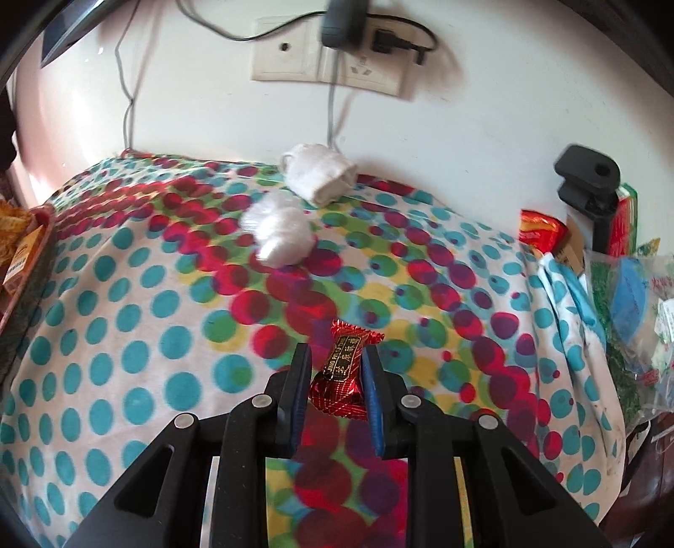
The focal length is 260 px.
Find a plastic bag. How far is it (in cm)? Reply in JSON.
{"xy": [277, 221], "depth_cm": 17.5}
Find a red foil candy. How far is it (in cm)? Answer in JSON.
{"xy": [335, 390], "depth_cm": 10.9}
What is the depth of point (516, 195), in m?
0.247
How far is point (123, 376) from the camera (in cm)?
11.7
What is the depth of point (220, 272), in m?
0.183
